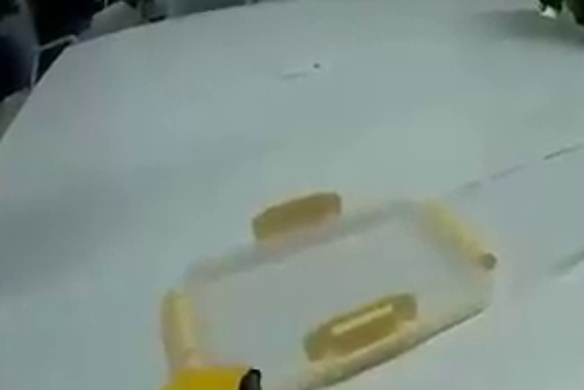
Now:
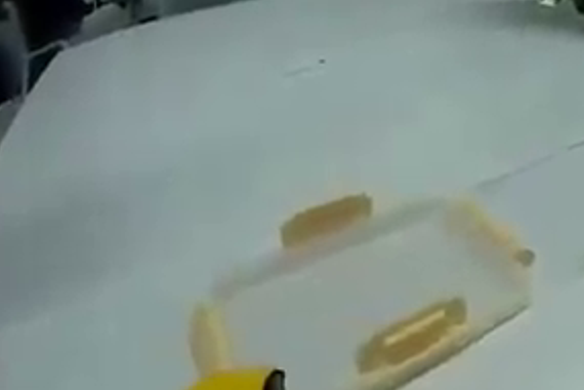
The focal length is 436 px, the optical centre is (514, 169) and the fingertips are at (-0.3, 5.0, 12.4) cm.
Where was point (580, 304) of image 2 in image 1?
[540, 309]
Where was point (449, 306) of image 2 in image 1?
[398, 302]
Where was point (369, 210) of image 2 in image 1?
[339, 208]
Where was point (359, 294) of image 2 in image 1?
[321, 288]
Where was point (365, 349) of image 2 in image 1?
[313, 338]
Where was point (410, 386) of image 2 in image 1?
[361, 377]
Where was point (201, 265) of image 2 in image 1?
[182, 254]
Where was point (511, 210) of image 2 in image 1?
[482, 215]
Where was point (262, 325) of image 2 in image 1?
[229, 314]
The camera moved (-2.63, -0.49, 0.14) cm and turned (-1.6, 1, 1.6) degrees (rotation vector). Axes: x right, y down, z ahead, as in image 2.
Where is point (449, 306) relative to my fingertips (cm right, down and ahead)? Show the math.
In image 1: (398, 302)
Lens distortion: small
Corrected for the turn = (398, 302) rotated by (1.6, -1, -1.6) degrees = (394, 293)
Parallax in x = 394 - 449 = -55 px
Pixels from centre = 394 - 514 = -120 px
Depth = (focal length × move right - pixels from centre × move ahead) / parallax = (436 × (-2.63) - (-120) × 0.14) / (-55) = (-1146.68 - (-16.8)) / (-55) = -1129.88 / (-55) = 20.5 cm
Right of the camera ≈ -3.2 cm
Down from the camera ≈ 6.7 cm
From the fingertips = (right, down, depth) - fingertips = (-3.2, 6.7, 20.5) - (-0.3, 5.0, 12.4) = (-2.9, 1.7, 8.1) cm
Would the fingertips close on that exact spot? no
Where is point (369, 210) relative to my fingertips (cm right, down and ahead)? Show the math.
In image 1: (339, 208)
Lens distortion: too large to triangulate
Estimated depth ≈ 26.3 cm
Right of the camera ≈ -9.1 cm
Down from the camera ≈ 2.6 cm
From the fingertips = (right, down, depth) - fingertips = (-9.1, 2.6, 26.3) - (-0.3, 5.0, 12.4) = (-8.8, -2.4, 13.9) cm
Would the fingertips close on that exact spot? no
